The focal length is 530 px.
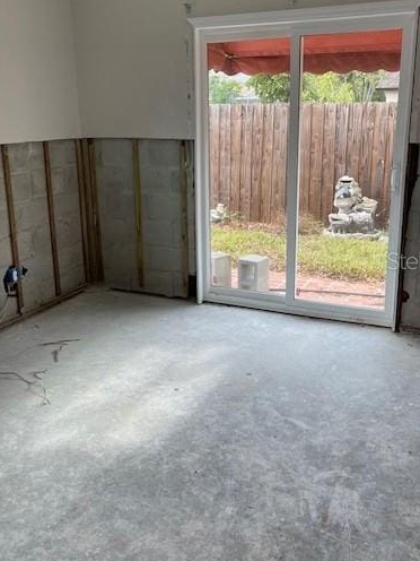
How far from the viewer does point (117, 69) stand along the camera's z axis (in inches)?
175

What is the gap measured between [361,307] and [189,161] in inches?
72.7

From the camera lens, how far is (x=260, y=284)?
179 inches

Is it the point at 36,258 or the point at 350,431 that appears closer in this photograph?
the point at 350,431

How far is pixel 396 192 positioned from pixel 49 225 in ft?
9.39

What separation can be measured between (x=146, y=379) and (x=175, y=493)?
1.09 metres

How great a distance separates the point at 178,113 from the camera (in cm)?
429

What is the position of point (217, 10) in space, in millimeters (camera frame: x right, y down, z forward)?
(55, -2040, 3923)

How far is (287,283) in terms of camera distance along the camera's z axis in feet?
14.4

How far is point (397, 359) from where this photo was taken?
355 cm

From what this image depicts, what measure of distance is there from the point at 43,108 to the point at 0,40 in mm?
608

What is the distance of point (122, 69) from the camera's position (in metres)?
4.42

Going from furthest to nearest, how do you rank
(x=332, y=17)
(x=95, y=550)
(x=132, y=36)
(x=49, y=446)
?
(x=132, y=36), (x=332, y=17), (x=49, y=446), (x=95, y=550)

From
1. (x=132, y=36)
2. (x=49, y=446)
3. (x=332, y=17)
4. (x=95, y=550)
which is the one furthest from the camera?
(x=132, y=36)

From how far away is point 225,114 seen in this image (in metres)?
4.25

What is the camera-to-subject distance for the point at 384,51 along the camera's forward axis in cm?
363

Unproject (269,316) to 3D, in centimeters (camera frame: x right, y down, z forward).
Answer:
(49, 29, 436)

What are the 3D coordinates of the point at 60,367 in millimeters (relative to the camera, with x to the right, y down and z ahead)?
(-994, 572, 3561)

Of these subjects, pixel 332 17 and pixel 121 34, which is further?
pixel 121 34

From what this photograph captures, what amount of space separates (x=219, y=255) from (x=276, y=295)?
2.08 feet

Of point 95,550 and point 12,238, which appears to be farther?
point 12,238

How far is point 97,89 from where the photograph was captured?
458cm

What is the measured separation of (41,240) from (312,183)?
2315 mm
